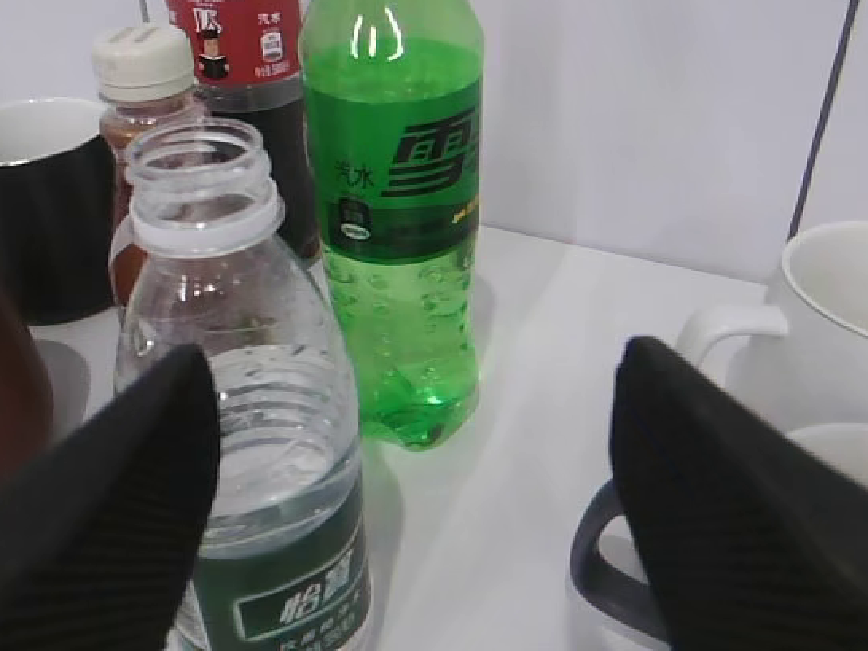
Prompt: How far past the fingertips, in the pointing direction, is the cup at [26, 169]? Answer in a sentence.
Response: The approach depth from the fingertips to the cup at [26, 169] is about 0.244 meters.

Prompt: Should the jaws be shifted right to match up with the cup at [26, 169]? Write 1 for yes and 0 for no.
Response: 0

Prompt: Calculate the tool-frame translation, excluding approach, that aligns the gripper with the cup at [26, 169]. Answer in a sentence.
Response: To line the gripper up with the cup at [26, 169] in its own frame, it should move 0.174 meters to the left and 0.046 meters down.

